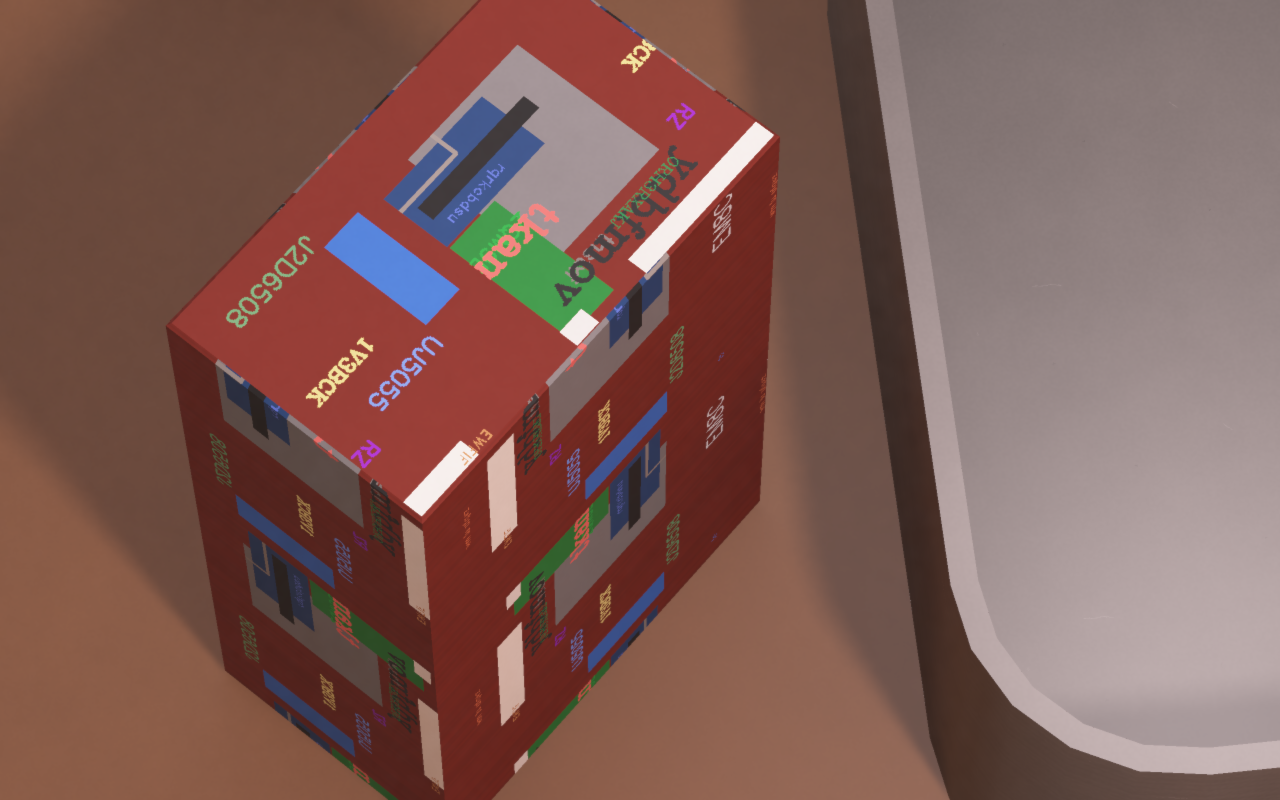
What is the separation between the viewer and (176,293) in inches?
45.45

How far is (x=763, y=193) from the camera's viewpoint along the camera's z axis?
1002 millimetres

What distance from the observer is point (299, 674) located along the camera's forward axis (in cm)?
108.3

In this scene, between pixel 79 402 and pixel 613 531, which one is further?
pixel 79 402

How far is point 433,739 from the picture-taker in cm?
105.3

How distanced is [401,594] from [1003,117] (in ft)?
0.750

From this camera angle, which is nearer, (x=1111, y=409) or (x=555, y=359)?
(x=555, y=359)

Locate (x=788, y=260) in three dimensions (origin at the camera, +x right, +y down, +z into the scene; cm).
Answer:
(3.1, -2.9, 115.8)

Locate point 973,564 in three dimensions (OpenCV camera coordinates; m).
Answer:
(0.062, 0.031, 1.045)

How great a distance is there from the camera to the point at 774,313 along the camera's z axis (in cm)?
115.3

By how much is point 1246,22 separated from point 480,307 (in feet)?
0.867

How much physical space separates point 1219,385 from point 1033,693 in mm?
131

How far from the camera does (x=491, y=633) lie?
1034 millimetres

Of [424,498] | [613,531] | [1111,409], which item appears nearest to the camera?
[424,498]

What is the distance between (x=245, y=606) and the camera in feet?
3.520

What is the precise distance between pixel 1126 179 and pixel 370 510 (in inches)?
9.84

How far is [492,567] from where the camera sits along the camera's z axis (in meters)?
1.008
